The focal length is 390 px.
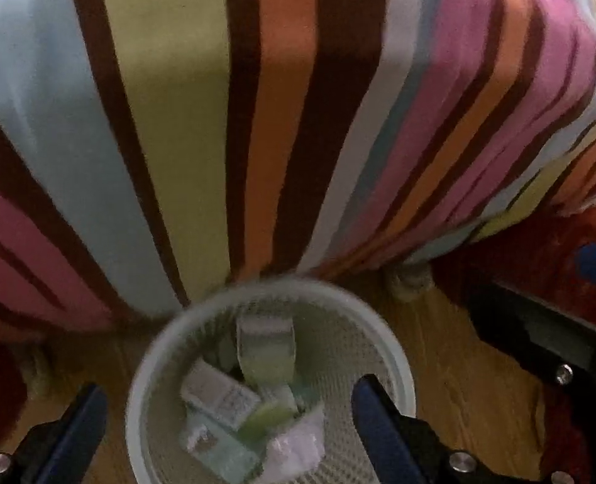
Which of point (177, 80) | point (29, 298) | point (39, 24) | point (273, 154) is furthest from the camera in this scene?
point (29, 298)

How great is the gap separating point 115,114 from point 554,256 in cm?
34.8

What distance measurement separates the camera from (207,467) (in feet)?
1.153

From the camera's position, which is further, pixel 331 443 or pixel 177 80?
pixel 331 443

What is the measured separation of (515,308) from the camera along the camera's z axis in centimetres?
9.1

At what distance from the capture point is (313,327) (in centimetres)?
38.3

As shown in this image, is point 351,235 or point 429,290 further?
point 429,290

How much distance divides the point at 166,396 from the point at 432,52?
0.344m

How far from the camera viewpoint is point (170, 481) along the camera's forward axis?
27.1cm

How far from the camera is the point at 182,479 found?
293mm

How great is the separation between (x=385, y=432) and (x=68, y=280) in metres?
0.178

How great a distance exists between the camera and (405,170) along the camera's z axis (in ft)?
0.633

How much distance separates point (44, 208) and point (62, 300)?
10.3 centimetres

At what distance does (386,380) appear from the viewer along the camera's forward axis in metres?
0.341

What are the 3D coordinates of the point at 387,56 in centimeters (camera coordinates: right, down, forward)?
(3.2, -6.3, 11.9)

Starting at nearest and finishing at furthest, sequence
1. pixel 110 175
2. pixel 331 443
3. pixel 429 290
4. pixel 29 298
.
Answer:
1. pixel 110 175
2. pixel 29 298
3. pixel 331 443
4. pixel 429 290

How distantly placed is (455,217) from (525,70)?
0.521 ft

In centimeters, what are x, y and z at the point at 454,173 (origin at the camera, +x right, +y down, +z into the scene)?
(9.2, -4.1, 21.2)

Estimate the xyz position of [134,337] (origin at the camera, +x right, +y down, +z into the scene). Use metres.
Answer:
(-0.220, 0.128, 0.482)

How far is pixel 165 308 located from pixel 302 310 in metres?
0.133

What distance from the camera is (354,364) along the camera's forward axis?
0.380m

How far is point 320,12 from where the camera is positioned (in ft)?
0.325

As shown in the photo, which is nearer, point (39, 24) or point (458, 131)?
point (39, 24)
